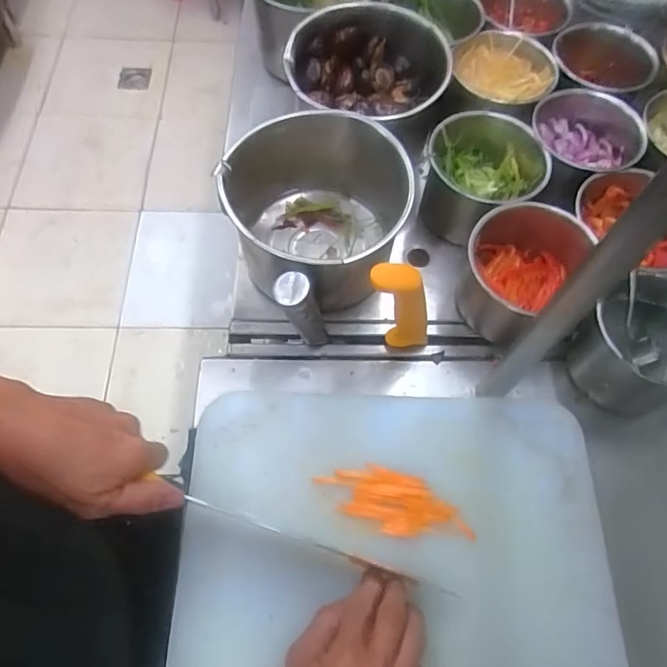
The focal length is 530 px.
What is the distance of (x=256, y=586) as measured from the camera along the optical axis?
42.1cm

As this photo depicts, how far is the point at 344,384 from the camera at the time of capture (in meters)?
0.514

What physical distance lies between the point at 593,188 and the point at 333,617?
466mm

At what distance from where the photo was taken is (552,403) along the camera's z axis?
49.2 cm

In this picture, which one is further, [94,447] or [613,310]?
[613,310]

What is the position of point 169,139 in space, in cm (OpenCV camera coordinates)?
(-48.2, -57.0, 156.1)

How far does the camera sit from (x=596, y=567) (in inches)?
16.79

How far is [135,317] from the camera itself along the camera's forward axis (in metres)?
1.417

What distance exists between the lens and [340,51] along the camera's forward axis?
623 mm

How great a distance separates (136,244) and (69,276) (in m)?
0.200

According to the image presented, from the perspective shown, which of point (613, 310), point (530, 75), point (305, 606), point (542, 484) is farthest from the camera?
point (530, 75)

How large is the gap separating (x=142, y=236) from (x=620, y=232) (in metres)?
1.416

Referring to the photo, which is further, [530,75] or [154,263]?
[154,263]

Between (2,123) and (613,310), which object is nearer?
(613,310)

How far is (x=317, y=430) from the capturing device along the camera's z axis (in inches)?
18.88

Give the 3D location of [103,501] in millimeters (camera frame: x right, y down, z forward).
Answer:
(-151, 110, 348)

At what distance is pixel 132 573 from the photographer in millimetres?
451

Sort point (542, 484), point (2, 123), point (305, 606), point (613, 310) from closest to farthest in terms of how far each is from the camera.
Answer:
point (305, 606) → point (542, 484) → point (613, 310) → point (2, 123)

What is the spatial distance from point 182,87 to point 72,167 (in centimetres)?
47.5

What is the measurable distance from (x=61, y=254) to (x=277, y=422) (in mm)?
1274

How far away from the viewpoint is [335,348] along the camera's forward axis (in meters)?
0.534

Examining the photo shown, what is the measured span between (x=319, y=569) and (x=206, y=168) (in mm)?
1316

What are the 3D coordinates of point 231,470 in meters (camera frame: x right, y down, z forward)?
(-0.088, 0.118, 0.454)
